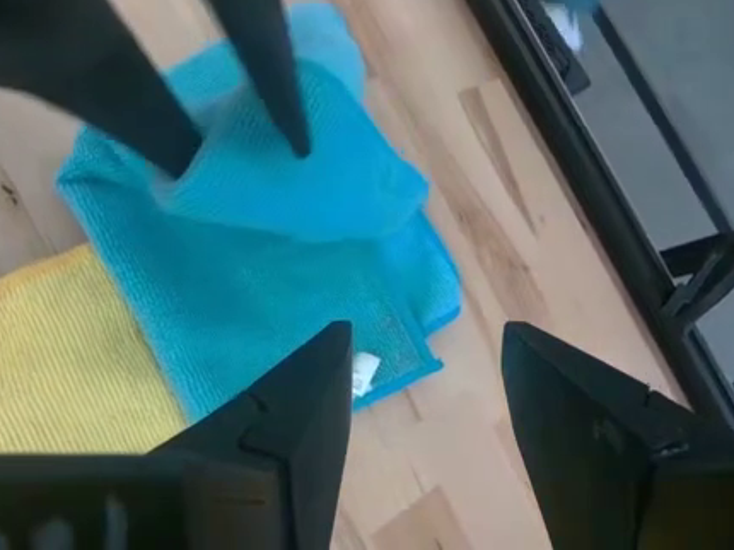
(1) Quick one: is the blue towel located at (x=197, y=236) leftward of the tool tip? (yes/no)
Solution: yes
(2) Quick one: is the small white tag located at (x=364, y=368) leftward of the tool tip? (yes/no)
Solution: yes
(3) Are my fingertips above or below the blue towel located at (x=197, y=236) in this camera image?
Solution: The fingertips appear below the blue towel located at (x=197, y=236) in the camera image.
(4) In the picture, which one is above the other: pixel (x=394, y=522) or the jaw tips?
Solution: In the picture, the jaw tips are above pixel (x=394, y=522).
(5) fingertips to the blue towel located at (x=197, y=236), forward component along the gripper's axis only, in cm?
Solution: 15.2 cm ahead.
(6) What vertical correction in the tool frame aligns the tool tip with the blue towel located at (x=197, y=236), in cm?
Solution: Shift 3.3 cm down.
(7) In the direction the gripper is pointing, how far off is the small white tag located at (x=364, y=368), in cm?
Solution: 13.5 cm from the fingertips.
